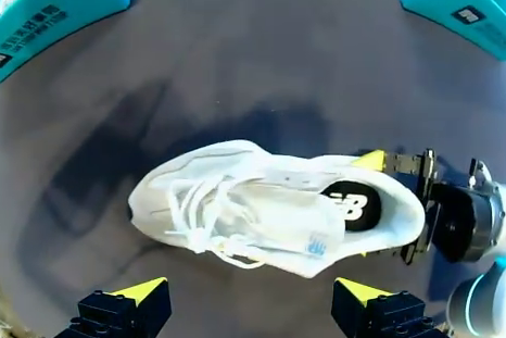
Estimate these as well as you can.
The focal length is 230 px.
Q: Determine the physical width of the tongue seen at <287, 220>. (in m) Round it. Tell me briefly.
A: The tongue seen at <287, 220> is approximately 0.05 m in width.
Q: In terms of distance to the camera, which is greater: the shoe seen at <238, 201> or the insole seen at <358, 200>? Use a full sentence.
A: Comparing the shoe seen at <238, 201> with the insole seen at <358, 200>, the object at greater depth is the insole.
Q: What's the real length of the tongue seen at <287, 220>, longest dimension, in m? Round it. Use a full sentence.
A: The overall length of the tongue seen at <287, 220> works out to 0.09 m.
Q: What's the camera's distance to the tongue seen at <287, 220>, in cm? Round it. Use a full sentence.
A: The z-distance from the camera to the tongue seen at <287, 220> is 17 cm.
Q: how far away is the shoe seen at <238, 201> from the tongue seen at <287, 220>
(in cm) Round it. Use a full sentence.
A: A straight line from the tongue seen at <287, 220> to the shoe seen at <238, 201> would be 4 cm long.
